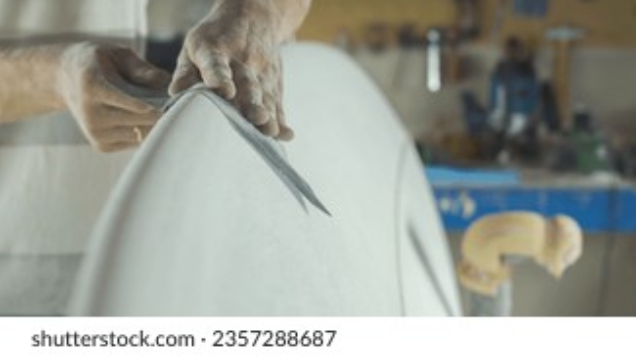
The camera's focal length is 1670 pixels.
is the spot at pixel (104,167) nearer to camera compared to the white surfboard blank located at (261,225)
no
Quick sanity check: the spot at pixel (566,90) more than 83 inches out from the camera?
yes
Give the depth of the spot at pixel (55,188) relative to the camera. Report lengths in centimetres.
263.9 centimetres
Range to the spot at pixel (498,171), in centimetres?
285.3 centimetres
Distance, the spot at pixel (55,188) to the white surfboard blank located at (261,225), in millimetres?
667 millimetres
